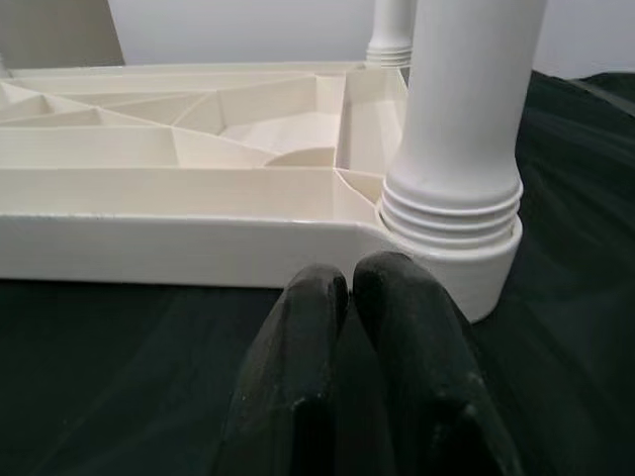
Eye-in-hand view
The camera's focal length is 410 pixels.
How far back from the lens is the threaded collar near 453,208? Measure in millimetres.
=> 113
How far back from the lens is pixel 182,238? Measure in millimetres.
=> 139
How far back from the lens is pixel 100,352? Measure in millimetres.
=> 136
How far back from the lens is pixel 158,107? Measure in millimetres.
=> 278
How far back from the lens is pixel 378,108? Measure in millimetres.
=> 336
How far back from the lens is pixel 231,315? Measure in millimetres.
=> 147
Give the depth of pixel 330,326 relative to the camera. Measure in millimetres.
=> 67
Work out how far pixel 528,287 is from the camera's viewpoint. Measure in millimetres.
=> 155
